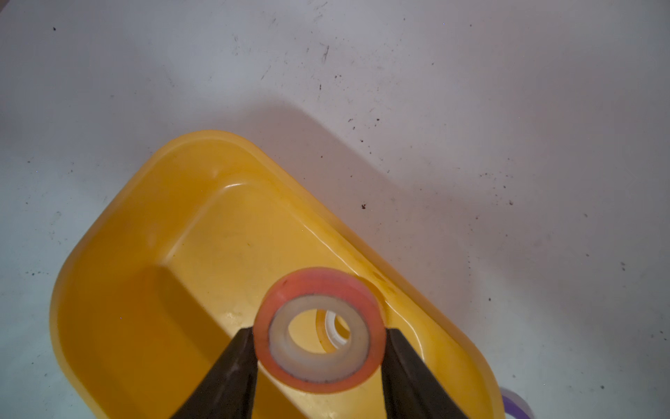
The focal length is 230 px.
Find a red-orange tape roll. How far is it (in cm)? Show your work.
Location: (318, 287)
Endpoints: (253, 330), (385, 330)
Size in the image = 385 - 253 = 132 px
True size: about 5.2 cm
Depth = focal length * true size / size in the image = 230 * 5.2 / 132 = 9.1 cm
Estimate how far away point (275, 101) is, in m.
0.21
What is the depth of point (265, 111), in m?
0.21
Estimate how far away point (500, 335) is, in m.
0.18
